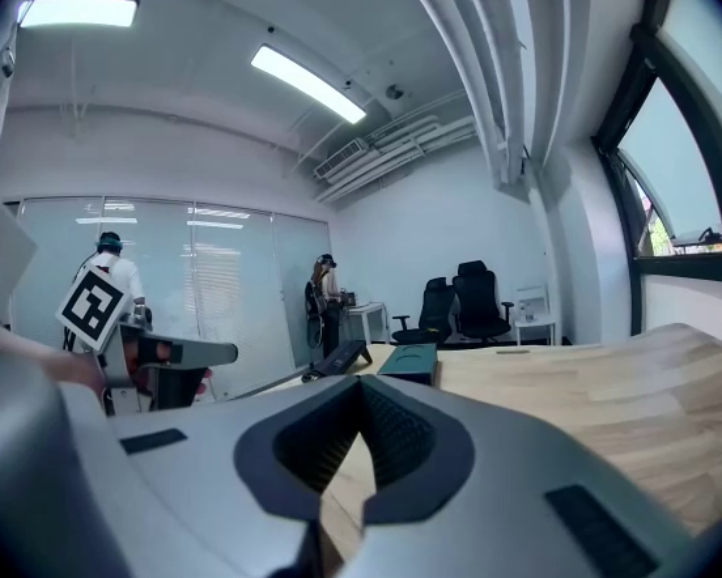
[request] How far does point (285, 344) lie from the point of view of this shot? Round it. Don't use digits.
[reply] Nine feet
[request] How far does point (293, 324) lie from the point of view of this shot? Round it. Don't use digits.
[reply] Ten feet
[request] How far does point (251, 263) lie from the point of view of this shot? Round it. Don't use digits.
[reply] Eight feet
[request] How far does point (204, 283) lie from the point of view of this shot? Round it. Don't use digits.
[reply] Seven feet
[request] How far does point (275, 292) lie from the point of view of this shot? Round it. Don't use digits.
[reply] Nine feet
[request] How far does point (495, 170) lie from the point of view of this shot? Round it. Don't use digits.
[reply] Five feet
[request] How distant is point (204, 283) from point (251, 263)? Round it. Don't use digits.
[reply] Two feet
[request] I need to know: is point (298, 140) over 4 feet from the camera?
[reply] Yes
